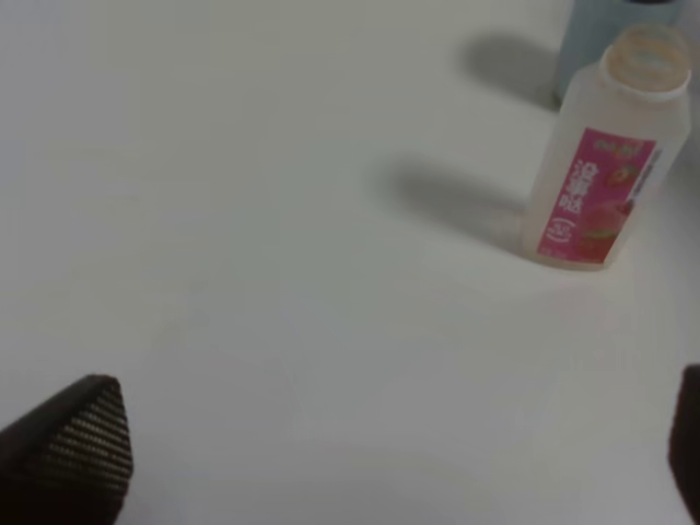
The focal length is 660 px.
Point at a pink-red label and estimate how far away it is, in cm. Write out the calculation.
Location: (610, 168)
Edge pixels: (564, 184), (632, 211)
Span in the image = √((632 - 564)² + (211 - 184)²) = 73 px
Physical span ≈ 3.9 cm
Depth = focal length · physical span / span in the image = 660 · 3.9 / 73 = 35.3 cm
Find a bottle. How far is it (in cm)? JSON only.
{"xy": [623, 125], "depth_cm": 31.4}
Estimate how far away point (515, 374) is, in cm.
34.9
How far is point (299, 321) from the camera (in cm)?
36.3
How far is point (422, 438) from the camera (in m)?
0.324
